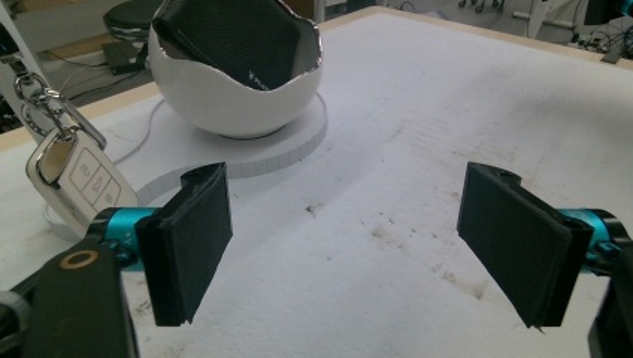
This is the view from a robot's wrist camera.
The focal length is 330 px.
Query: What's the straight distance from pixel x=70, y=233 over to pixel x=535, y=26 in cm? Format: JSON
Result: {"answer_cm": 284.7}
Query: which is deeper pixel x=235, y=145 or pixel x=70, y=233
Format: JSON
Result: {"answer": "pixel x=235, y=145"}
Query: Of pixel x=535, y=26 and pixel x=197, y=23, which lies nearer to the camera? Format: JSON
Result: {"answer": "pixel x=197, y=23"}
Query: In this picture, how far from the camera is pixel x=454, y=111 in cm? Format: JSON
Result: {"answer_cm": 35.3}
